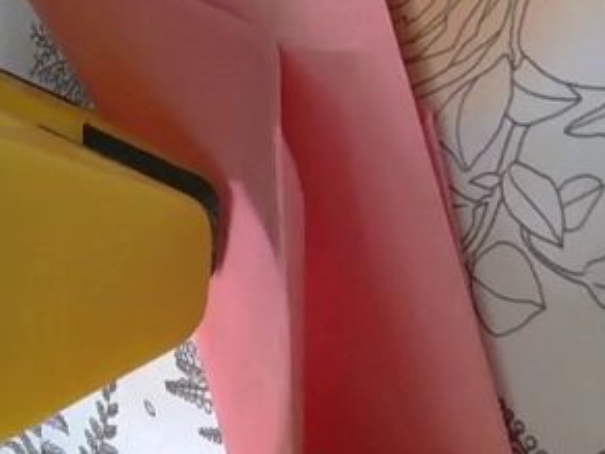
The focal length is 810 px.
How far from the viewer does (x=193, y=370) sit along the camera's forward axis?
0.12 meters

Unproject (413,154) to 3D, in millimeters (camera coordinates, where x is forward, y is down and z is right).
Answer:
(92, -8, 12)

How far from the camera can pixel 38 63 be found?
0.16 m

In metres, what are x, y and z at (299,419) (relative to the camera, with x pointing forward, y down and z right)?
(0.100, 0.023, 0.000)

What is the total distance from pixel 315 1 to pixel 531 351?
0.160 ft

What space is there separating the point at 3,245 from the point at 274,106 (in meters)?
0.04

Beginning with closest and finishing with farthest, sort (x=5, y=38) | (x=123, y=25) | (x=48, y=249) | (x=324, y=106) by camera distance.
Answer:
(x=48, y=249), (x=324, y=106), (x=123, y=25), (x=5, y=38)

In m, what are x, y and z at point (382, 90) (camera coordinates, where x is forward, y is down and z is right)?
(0.094, -0.016, 0.009)

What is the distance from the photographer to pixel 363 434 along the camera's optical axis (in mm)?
98

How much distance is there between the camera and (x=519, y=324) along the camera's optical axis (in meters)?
0.09

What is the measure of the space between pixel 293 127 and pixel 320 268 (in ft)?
0.06

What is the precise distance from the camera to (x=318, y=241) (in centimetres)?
10.1

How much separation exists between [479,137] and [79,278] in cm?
4.4

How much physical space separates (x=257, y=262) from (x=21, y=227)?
42mm

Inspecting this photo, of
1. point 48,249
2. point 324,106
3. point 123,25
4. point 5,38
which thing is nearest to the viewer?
point 48,249

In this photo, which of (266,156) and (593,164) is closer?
(593,164)

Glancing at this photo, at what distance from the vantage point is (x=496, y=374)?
0.09 m

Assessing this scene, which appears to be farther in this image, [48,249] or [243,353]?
[243,353]

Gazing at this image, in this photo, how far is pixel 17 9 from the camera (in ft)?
0.53

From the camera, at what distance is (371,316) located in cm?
9.7

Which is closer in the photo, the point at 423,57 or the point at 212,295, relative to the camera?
the point at 423,57

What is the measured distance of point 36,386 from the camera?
0.243 feet
